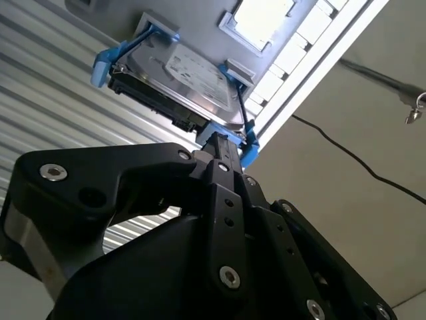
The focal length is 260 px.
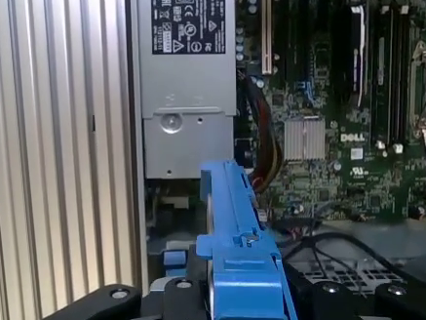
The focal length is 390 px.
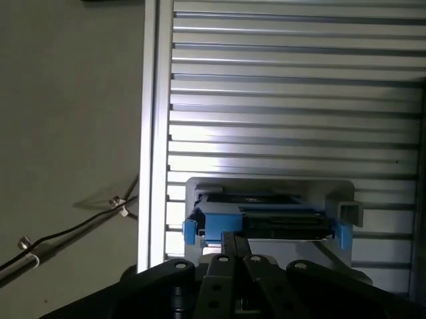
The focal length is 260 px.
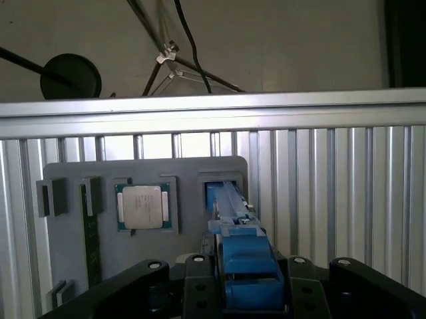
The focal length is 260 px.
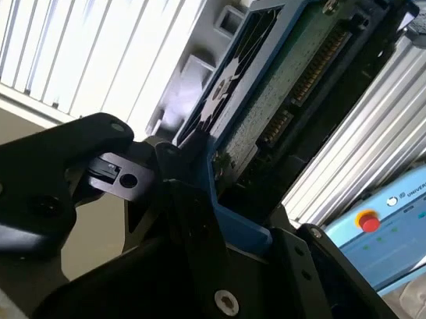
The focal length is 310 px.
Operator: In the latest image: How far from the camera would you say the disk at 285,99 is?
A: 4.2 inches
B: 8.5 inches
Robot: A
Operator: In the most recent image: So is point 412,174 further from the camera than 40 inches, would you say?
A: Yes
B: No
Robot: B
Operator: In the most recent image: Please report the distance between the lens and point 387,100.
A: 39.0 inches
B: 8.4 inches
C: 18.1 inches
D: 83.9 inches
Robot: C
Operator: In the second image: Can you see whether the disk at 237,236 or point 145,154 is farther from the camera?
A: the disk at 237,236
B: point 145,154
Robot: B
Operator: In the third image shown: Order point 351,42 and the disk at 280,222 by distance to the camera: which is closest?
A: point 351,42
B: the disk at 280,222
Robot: B
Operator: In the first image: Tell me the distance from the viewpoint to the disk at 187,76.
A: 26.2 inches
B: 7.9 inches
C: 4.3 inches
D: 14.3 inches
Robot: B
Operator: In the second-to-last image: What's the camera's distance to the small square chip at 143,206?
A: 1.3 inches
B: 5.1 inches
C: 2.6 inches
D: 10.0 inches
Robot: D
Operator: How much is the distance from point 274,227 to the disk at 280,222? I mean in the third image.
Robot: 0.2 inches
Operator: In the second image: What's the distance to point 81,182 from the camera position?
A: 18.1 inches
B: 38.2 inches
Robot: A
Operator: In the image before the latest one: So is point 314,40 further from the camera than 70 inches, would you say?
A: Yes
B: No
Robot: B
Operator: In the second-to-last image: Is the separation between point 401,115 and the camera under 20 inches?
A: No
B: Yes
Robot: B
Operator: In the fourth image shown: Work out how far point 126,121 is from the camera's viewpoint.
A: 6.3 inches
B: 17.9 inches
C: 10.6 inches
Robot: C
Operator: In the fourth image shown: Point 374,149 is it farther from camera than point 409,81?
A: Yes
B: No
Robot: B
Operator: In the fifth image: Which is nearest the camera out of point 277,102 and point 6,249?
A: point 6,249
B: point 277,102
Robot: A
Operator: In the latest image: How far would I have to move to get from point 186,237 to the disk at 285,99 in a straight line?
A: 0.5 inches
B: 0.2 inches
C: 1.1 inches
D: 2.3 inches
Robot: D
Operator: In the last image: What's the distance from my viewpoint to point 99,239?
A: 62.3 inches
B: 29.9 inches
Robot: A
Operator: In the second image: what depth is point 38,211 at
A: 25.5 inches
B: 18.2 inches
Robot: B
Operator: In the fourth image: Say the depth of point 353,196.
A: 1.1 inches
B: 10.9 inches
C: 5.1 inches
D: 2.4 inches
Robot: B
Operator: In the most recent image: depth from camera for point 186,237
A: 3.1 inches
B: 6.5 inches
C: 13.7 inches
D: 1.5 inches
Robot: A
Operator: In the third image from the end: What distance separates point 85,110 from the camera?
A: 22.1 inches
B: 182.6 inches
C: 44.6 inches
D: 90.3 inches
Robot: C
